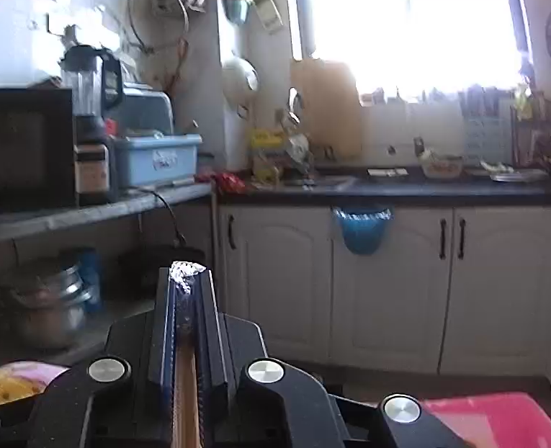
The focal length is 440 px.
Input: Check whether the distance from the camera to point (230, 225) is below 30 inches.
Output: No.
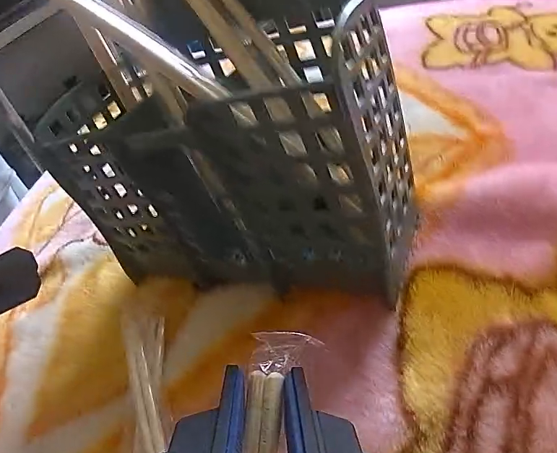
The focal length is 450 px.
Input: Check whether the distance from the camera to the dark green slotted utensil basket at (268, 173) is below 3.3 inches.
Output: No.
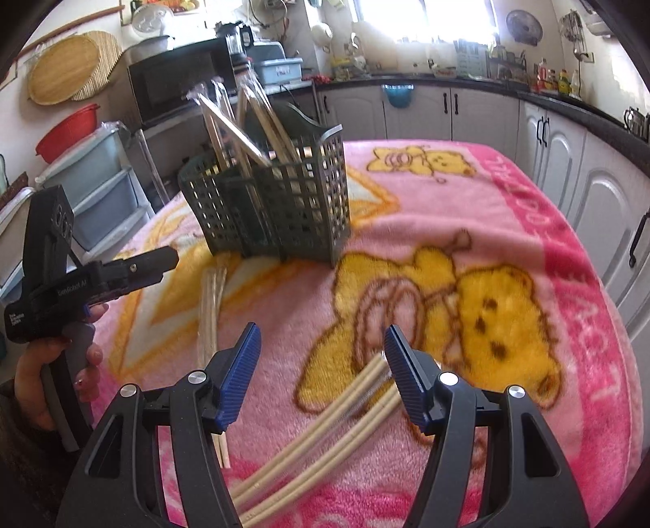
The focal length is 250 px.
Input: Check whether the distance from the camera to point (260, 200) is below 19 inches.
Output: Yes.
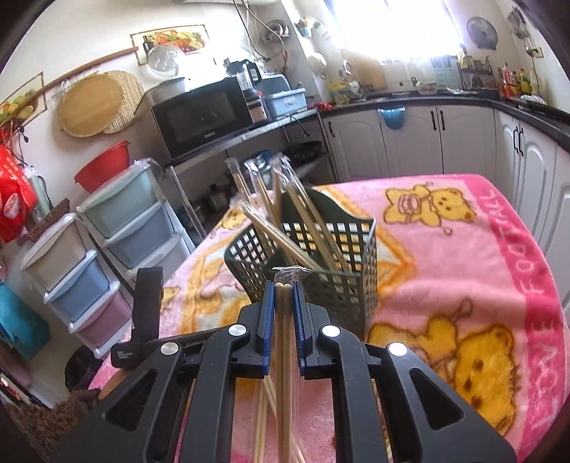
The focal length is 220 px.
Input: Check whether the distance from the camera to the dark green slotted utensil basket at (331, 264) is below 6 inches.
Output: No.
